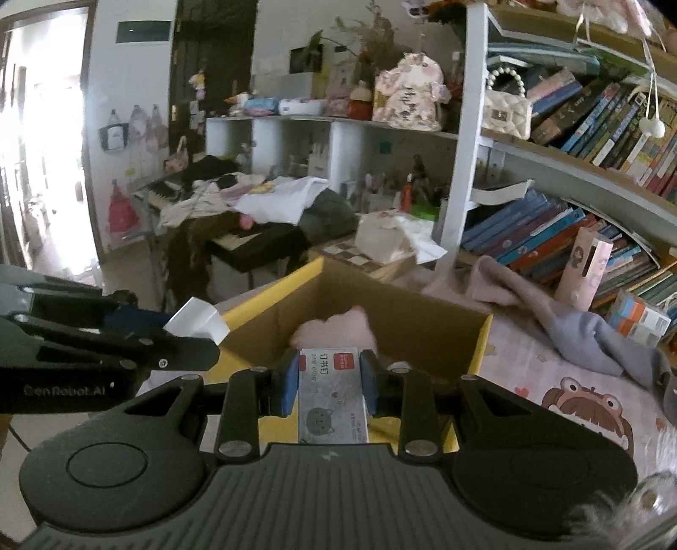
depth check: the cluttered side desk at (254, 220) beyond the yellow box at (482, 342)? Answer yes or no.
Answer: yes
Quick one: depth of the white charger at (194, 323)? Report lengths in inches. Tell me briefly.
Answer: 6.6 in from the camera.
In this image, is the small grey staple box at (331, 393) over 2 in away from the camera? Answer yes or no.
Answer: yes
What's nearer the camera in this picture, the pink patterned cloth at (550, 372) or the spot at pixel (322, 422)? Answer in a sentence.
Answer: It looks like the spot at pixel (322, 422) is nearer.
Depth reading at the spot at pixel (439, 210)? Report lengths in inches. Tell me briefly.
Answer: 30.6 in or so.
